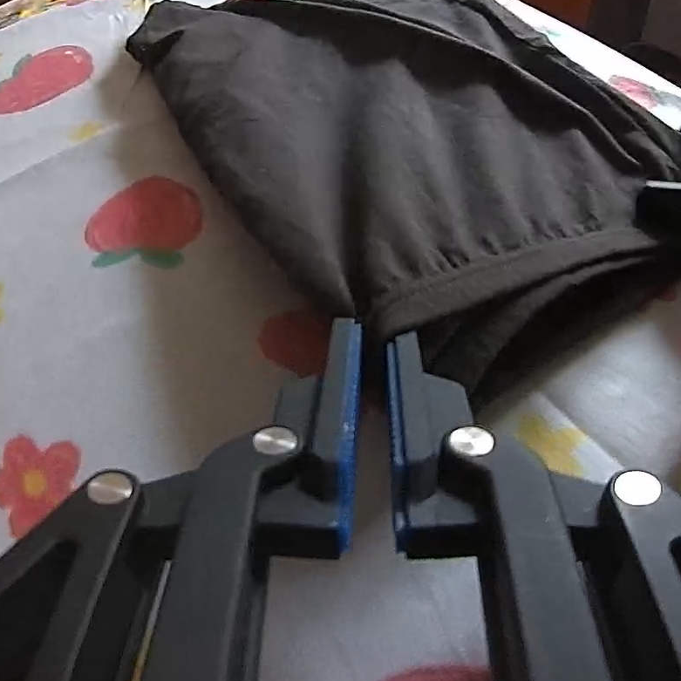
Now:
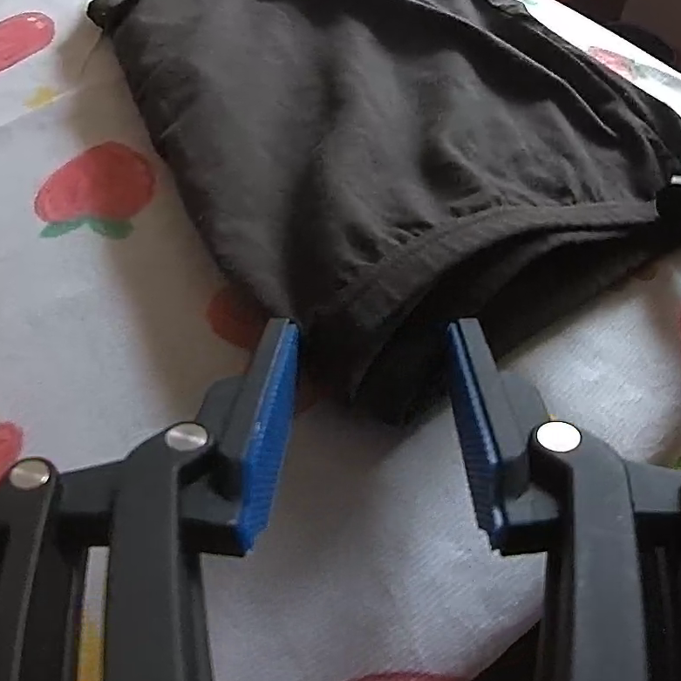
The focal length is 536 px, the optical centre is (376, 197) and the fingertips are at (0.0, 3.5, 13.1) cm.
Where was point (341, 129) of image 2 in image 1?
[380, 161]
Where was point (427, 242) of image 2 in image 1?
[466, 271]
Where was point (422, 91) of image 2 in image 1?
[455, 125]
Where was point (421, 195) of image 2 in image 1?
[458, 225]
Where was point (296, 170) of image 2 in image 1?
[339, 201]
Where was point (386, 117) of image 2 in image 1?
[422, 150]
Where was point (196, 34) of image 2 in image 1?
[236, 70]
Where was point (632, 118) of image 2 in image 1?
[653, 147]
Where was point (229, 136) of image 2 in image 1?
[274, 168]
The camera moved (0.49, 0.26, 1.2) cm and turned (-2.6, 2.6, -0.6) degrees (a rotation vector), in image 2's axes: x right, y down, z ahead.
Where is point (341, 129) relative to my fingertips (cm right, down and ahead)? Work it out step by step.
Match in image 1: (380, 161)
Lens distortion: small
Without the rotation = (380, 161) rotated by (2.6, -2.6, 0.6) degrees = (356, 136)
Disparity in x = 356 - 341 = 15 px
Pixels from centre = 356 - 376 = -20 px
Depth = (focal length × move right - pixels from centre × move ahead) / disparity = (536 × 0.49 - (-20) × 1.2) / 15 = (262.64 - (-24)) / 15 = 286.64 / 15 = 19.1 cm
Right of the camera = (x - centre x) × depth / focal length = (341 - 376) × 19.1 / 536 = -1.2 cm
Down from the camera = (y - centre y) × depth / focal length = (129 - 197) × 19.1 / 536 = -2.4 cm
Offset = (right, down, depth) - fingertips = (-1.2, -2.4, 19.1) - (0.0, 3.5, 13.1) = (-1.2, -5.9, 6.0) cm
Between the fingers? no
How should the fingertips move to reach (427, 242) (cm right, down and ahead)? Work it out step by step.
Match in image 1: (466, 271)
Lens distortion: too large to triangulate
Depth by eye ≈ 14.0 cm
Right of the camera = (x - centre x) × depth / focal length = (427 - 376) × 14.0 / 536 = 1.3 cm
Down from the camera = (y - centre y) × depth / focal length = (242 - 197) × 14.0 / 536 = 1.2 cm
Offset = (right, down, depth) - fingertips = (1.3, 1.2, 14.0) - (0.0, 3.5, 13.1) = (1.3, -2.3, 0.9) cm
Between the fingers? no
